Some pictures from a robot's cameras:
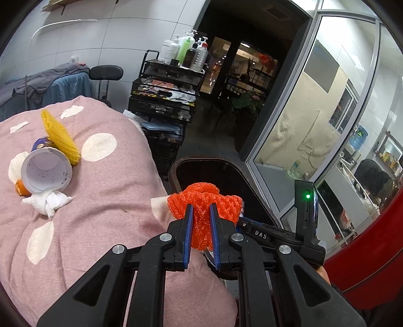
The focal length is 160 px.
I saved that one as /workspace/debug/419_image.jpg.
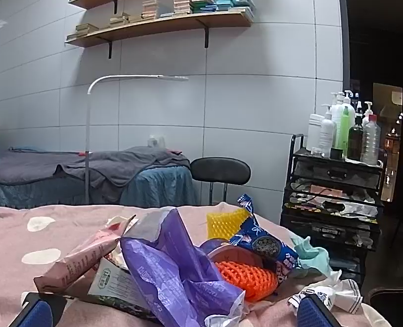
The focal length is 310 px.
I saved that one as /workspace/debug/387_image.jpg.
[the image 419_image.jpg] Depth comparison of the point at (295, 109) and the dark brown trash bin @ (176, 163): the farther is the point at (295, 109).
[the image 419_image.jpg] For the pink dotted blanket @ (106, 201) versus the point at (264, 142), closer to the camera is the pink dotted blanket @ (106, 201).
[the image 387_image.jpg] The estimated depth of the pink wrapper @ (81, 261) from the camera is twenty-seven centimetres.
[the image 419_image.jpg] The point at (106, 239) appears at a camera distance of twelve centimetres.
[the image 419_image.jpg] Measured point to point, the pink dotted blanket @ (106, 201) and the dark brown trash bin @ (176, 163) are twenty-one centimetres apart.
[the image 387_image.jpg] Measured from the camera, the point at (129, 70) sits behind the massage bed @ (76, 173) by seventy-two centimetres.
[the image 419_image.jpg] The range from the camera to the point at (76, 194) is sixteen centimetres.
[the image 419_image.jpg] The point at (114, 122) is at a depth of twenty-eight centimetres.
